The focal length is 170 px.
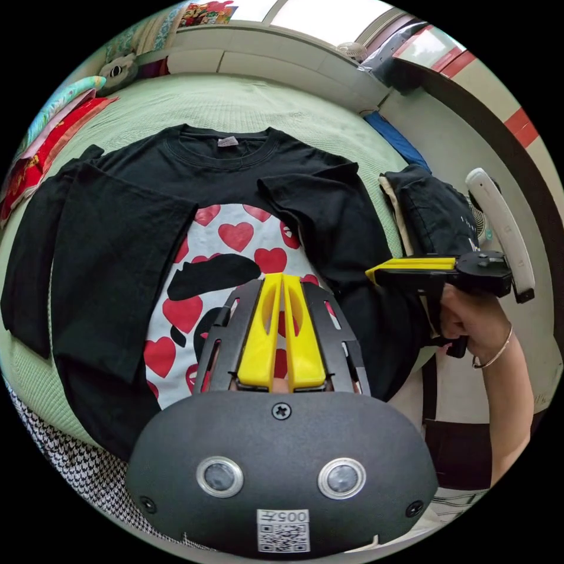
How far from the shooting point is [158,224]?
0.14 m

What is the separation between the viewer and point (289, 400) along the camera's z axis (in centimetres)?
4.9

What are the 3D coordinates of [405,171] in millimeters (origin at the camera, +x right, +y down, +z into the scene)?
(276, -251, 260)

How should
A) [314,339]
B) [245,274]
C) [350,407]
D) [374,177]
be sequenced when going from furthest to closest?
[374,177]
[245,274]
[314,339]
[350,407]

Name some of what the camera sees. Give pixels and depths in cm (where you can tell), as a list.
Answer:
- black t-shirt (235, 168): 20.4 cm
- plush toy (116, 68)
- green bed (235, 97)

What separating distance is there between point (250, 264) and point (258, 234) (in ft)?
0.13

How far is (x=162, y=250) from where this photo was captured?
0.463 feet

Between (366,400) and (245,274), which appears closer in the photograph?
(366,400)

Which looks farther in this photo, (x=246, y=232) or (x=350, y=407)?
(x=246, y=232)

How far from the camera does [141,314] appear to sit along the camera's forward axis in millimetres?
122

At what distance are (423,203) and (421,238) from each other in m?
0.07

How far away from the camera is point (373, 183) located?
0.32 meters

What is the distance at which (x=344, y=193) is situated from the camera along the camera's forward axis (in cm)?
26.0

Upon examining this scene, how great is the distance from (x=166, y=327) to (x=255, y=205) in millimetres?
174

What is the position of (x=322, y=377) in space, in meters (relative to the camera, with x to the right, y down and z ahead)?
(0.017, 0.040, 0.062)

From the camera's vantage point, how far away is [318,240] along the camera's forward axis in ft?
0.68

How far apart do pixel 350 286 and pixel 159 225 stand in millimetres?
241

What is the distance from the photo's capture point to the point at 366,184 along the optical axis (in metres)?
0.31
